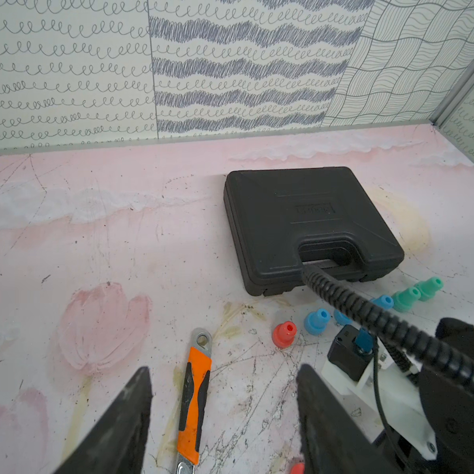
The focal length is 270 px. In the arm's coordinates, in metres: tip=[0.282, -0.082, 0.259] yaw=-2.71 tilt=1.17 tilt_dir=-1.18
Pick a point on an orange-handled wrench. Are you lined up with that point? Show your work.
Orange-handled wrench: at (194, 401)
Going straight down, the gripper lands at: (199, 437)
Gap right in the picture ≈ -0.007 m
Gap up in the picture ≈ 0.028 m
Picture right, in the arm's axes = (cos(yaw), sin(yaw)) = (cos(-2.71), sin(-2.71)) = (-0.908, -0.418)
Picture up, in the arm's axes = (-sin(yaw), cos(yaw)) = (0.418, -0.908)
Move = gap right * picture right + gap up * picture up = -0.007 * (-0.908, -0.418) + 0.028 * (0.418, -0.908) = (0.018, -0.022) m
Goal = tip + move = (0.282, -0.082) + (0.018, -0.022) = (0.300, -0.104) m
Distance to move = sqrt(0.018^2 + (-0.022)^2) = 0.028 m
Lined up (within 0.02 m)? 0.028 >= 0.02, so no
